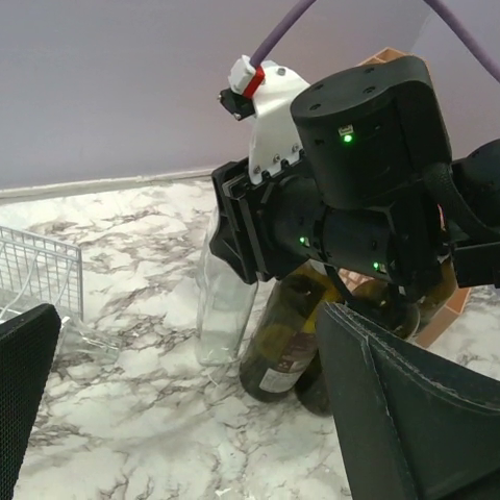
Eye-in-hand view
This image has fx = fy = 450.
Q: By how much should the gripper move forward to bring its tips level with the bottle near (282, 348)?
A: ~15.4 centimetres
Q: What's the left-right separation from the fingertips to the bottle near (282, 348)?
A: right by 8.9 centimetres
